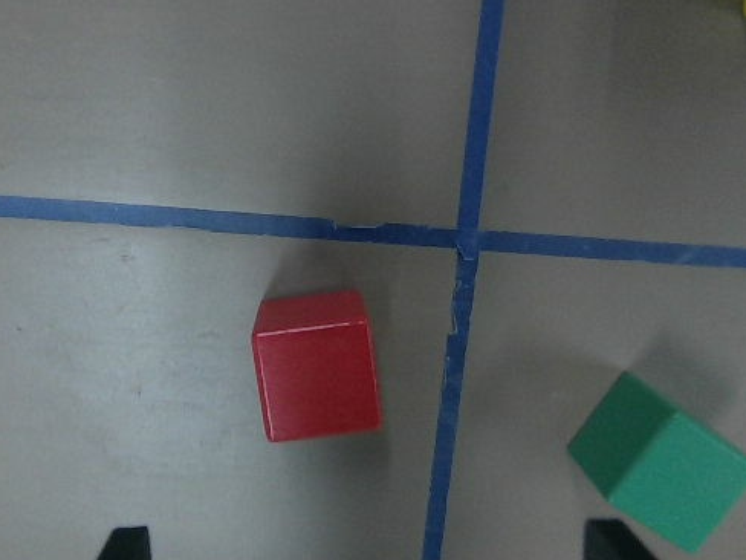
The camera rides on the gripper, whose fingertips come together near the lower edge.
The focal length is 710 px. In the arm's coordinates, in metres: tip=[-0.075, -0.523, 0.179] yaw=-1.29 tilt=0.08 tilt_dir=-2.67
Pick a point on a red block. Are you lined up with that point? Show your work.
Red block: at (311, 341)
Spot straight below the gripper: (335, 370)
Gap right in the image ≈ -0.009 m
Gap up in the image ≈ 0.011 m
Image right, in the arm's axes = (cos(yaw), sin(yaw)) = (cos(-1.29), sin(-1.29)) = (0.277, -0.961)
Image up, in the arm's axes = (-sin(yaw), cos(yaw)) = (0.961, 0.277)
Move = gap right · image right + gap up · image up = -0.009 · (0.277, -0.961) + 0.011 · (0.961, 0.277) = (0.008, 0.012) m
New position = tip + move = (-0.075, -0.523) + (0.008, 0.012) = (-0.067, -0.511) m
Distance to move = √(0.008² + 0.012²) = 0.014 m
Lined up (within 0.02 m)? 0.014 < 0.02, so yes
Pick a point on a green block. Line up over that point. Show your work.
Green block: at (667, 472)
Spot straight below the gripper: (335, 370)
Gap right in the image ≈ 0.139 m
Gap up in the image ≈ -0.049 m
Image right, in the arm's axes = (cos(yaw), sin(yaw)) = (cos(-1.29), sin(-1.29)) = (0.277, -0.961)
Image up, in the arm's axes = (-sin(yaw), cos(yaw)) = (0.961, 0.277)
Move = gap right · image right + gap up · image up = 0.139 · (0.277, -0.961) + (-0.049) · (0.961, 0.277) = (-0.009, -0.147) m
New position = tip + move = (-0.075, -0.523) + (-0.009, -0.147) = (-0.084, -0.670) m
Distance to move = √((-0.009)² + (-0.147)²) = 0.147 m
Lined up to begin with (within 0.02 m)? 0.147 ≥ 0.02, so no
